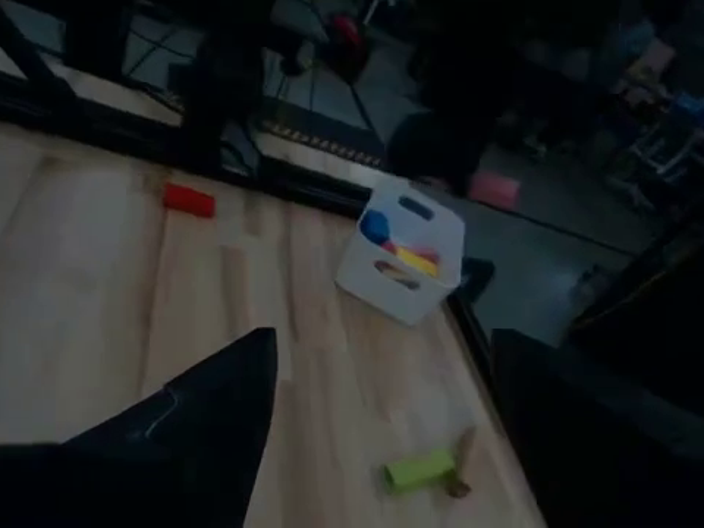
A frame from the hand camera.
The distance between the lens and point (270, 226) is 614 millimeters.
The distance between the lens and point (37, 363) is 349 millimeters.
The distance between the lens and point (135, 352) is 393 millimeters.
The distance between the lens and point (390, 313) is 583 millimeters.
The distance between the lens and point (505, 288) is 2741 millimeters.
